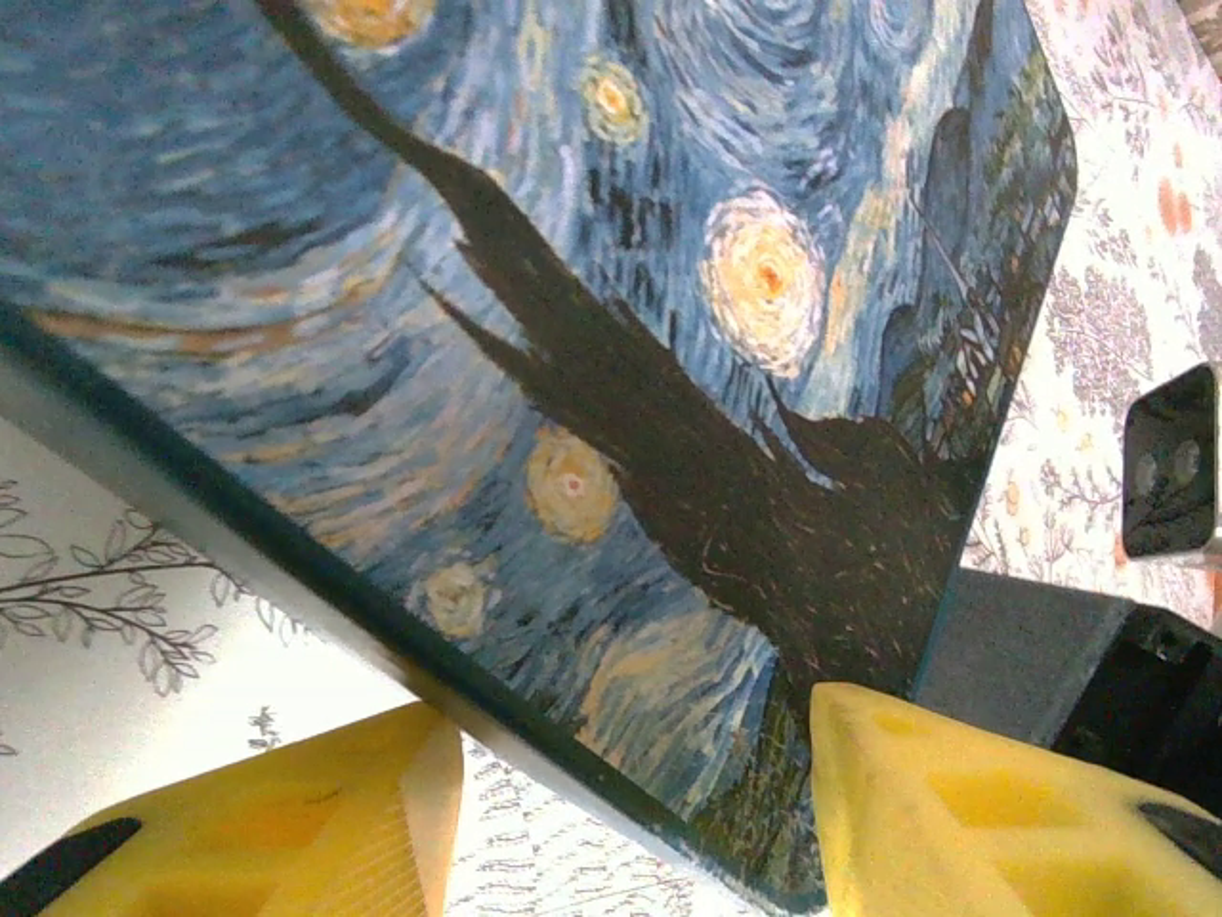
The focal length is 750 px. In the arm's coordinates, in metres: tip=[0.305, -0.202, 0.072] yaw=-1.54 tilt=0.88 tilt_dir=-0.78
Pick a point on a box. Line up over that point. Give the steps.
Box: pixel (575, 325)
Where the gripper would land: (631, 732)
Offset right in the picture ≈ -0.020 m
Offset up in the picture ≈ 0.046 m
Picture right, in the arm's axes = (cos(yaw), sin(yaw)) = (cos(-1.54), sin(-1.54)) = (0.031, -1.000)
Picture up, in the arm's axes = (-sin(yaw), cos(yaw)) = (1.000, 0.031)
Move = offset right * picture right + offset up * picture up = -0.020 * (0.031, -1.000) + 0.046 * (1.000, 0.031) = (0.045, 0.021) m
Goal = tip + move = (0.305, -0.202) + (0.045, 0.021) = (0.350, -0.181) m
Distance to move = sqrt(0.045^2 + 0.021^2) = 0.050 m
Lined up to begin with (within 0.02 m)? 0.050 >= 0.02, so no
